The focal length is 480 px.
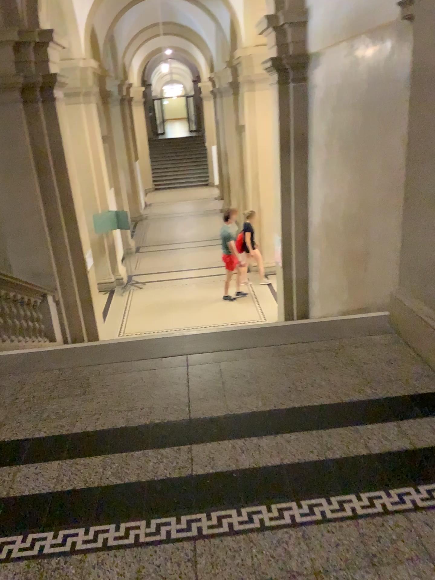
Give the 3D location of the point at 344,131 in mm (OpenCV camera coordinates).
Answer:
(1180, -1471, 4460)

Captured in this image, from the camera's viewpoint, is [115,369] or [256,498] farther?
[115,369]

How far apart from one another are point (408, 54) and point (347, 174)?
46.1 inches

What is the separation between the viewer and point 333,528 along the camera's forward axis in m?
1.80

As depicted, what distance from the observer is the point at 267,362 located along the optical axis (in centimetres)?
300

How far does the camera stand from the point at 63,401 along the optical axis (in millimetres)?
2737

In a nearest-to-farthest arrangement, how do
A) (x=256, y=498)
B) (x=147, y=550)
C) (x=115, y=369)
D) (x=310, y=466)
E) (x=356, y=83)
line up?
(x=147, y=550) < (x=256, y=498) < (x=310, y=466) < (x=115, y=369) < (x=356, y=83)

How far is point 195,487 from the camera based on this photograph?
80.9 inches

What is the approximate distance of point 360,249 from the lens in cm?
463

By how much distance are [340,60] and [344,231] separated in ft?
5.15

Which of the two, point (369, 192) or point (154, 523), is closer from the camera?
point (154, 523)

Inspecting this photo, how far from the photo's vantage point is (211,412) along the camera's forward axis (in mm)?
2556

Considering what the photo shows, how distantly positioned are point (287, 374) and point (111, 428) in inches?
41.4

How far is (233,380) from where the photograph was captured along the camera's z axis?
112 inches

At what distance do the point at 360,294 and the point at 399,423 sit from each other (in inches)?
100

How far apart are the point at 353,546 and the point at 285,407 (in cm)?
87

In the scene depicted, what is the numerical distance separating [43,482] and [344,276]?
360cm

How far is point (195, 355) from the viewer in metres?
3.13

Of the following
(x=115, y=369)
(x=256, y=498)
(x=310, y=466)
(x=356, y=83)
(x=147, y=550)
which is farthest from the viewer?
(x=356, y=83)

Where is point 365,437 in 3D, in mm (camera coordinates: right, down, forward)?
(690, 688, 2266)

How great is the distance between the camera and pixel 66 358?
10.5 feet

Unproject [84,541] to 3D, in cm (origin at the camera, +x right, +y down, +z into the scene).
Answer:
(-50, 94, 182)
